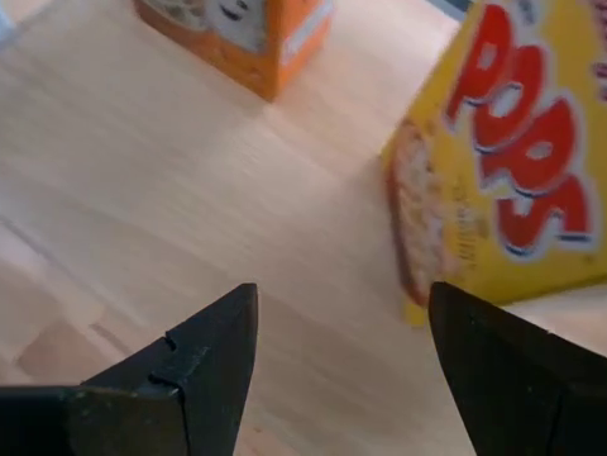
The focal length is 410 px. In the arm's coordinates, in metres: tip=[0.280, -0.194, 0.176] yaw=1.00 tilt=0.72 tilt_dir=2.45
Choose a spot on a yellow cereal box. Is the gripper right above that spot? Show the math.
Yellow cereal box: at (545, 157)
Spot straight below the gripper: (327, 319)
Gap right in the picture ≈ 0.030 m
Gap up in the picture ≈ 0.019 m
Picture right, in the arm's axes = (cos(yaw), sin(yaw)) = (cos(1.00), sin(1.00)) = (0.540, 0.841)
Picture up, in the arm's axes = (-sin(yaw), cos(yaw)) = (-0.841, 0.540)
Move = gap right * picture right + gap up * picture up = 0.030 * (0.540, 0.841) + 0.019 * (-0.841, 0.540) = (0.000, 0.035) m
Goal = tip + move = (0.280, -0.194) + (0.000, 0.035) = (0.280, -0.159) m
Length of the move = sqrt(0.000^2 + 0.035^2) = 0.035 m
Lined up (within 0.02 m)? 0.035 >= 0.02, so no
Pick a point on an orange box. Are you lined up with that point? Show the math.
Orange box: at (256, 37)
Spot straight below the gripper: (327, 319)
Gap right in the picture ≈ -0.030 m
Gap up in the picture ≈ 0.089 m
Picture right, in the arm's axes = (cos(yaw), sin(yaw)) = (cos(1.00), sin(1.00)) = (0.540, 0.841)
Picture up, in the arm's axes = (-sin(yaw), cos(yaw)) = (-0.841, 0.540)
Move = gap right * picture right + gap up * picture up = -0.030 * (0.540, 0.841) + 0.089 * (-0.841, 0.540) = (-0.091, 0.023) m
Goal = tip + move = (0.280, -0.194) + (-0.091, 0.023) = (0.189, -0.171) m
Length of the move = sqrt((-0.091)^2 + 0.023^2) = 0.094 m
Lined up (within 0.02 m)? 0.094 >= 0.02, so no
